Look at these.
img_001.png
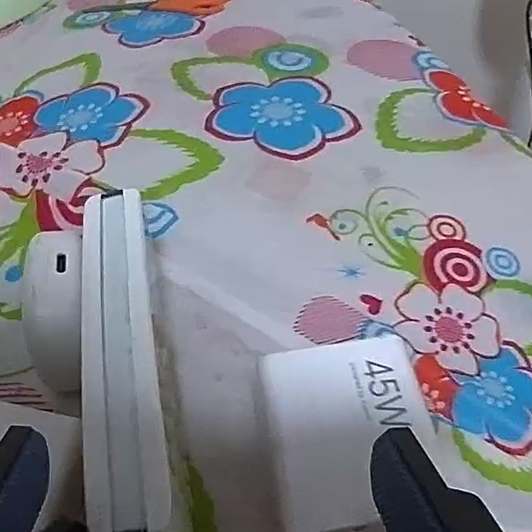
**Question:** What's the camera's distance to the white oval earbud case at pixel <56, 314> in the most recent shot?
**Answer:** 16.4cm

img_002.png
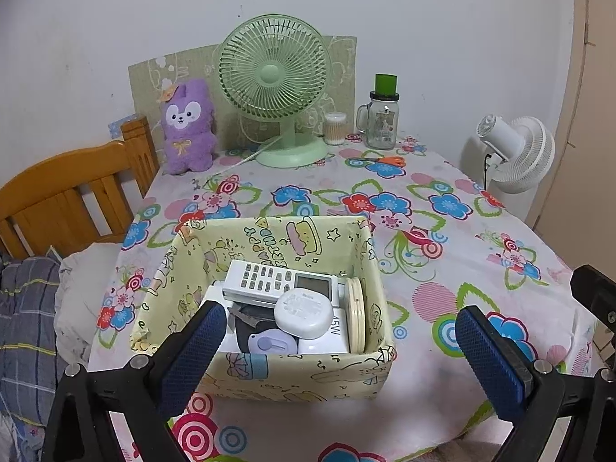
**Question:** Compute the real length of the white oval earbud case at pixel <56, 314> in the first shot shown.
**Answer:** 5.1cm

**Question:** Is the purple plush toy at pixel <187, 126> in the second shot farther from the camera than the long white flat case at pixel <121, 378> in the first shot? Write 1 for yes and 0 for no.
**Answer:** 1

